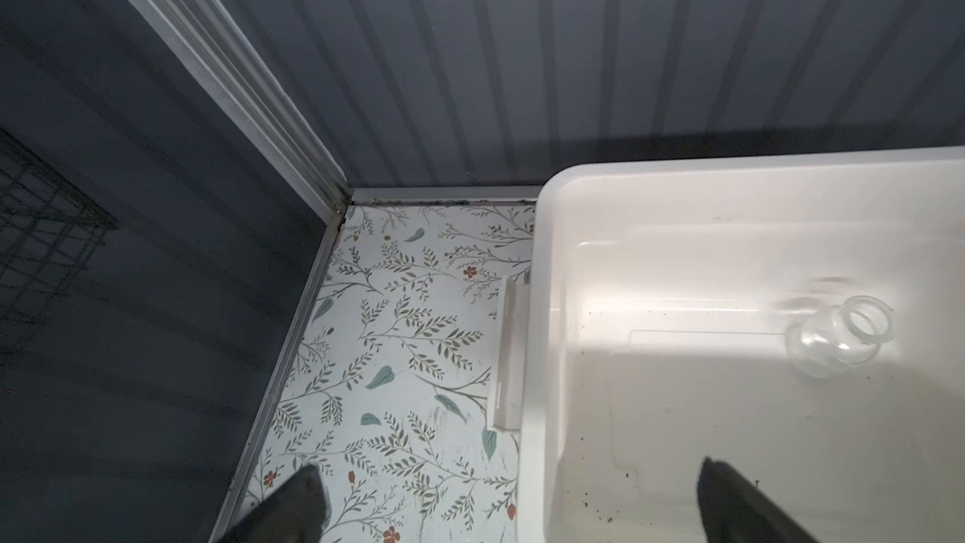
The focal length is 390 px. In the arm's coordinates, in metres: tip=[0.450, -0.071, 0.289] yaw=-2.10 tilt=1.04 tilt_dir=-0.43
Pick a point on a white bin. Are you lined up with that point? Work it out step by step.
White bin: at (905, 457)
Spot straight below the gripper: (542, 506)
Offset right in the image ~ 0.272 m
Offset up in the image ~ 0.034 m
Image right, in the arm's axes = (cos(yaw), sin(yaw)) = (cos(-2.10), sin(-2.10)) = (-0.505, -0.863)
Image up, in the arm's axes = (-sin(yaw), cos(yaw)) = (0.863, -0.505)
Move = offset right * image right + offset up * image up = 0.272 * (-0.505, -0.863) + 0.034 * (0.863, -0.505) = (-0.108, -0.252) m
Goal = tip + move = (0.450, -0.071) + (-0.108, -0.252) = (0.342, -0.323) m
Length of the move = sqrt((-0.108)**2 + (-0.252)**2) = 0.274 m
Lined up (within 0.02 m)? 0.274 >= 0.02, so no
